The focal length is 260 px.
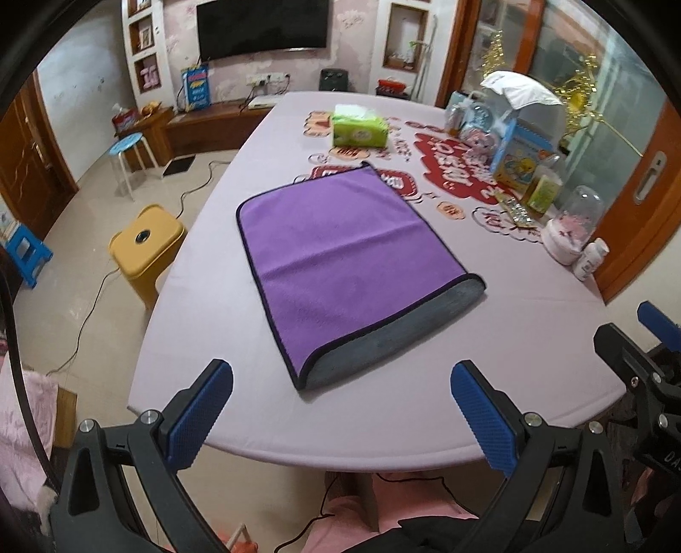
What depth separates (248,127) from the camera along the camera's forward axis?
1.745 m

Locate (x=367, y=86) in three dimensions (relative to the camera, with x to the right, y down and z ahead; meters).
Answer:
(0.240, -1.702, 1.723)

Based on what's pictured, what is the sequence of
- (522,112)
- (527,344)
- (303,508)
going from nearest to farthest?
(527,344), (522,112), (303,508)

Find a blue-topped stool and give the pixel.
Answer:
[126,147]

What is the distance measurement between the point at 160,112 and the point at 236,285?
242.0cm

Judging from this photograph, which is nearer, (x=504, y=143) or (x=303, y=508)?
(x=504, y=143)

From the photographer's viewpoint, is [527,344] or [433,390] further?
[527,344]

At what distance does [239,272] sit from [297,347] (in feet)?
0.460

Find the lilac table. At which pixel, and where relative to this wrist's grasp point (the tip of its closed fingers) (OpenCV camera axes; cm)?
[511, 362], offset (24.2, 6.9, 16.9)

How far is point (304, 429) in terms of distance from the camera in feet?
0.812

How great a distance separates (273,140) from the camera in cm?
57.3

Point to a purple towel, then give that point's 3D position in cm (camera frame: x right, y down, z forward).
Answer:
[341,260], at (0.3, -4.0, 36.7)

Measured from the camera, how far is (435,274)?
1.204 ft

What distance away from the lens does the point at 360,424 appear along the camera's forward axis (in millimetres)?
254

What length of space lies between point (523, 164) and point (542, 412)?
1.871ft

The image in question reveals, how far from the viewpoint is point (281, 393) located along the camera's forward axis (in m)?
0.267

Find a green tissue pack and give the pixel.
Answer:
[360,132]

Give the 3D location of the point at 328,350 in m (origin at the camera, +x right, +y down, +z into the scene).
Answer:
(-0.011, 0.066, 0.273)

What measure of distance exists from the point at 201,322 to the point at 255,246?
0.447 ft

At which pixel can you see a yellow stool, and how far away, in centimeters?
(147, 247), 74.6 centimeters

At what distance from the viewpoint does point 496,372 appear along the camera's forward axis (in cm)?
29.1

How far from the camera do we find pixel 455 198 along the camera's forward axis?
486 mm
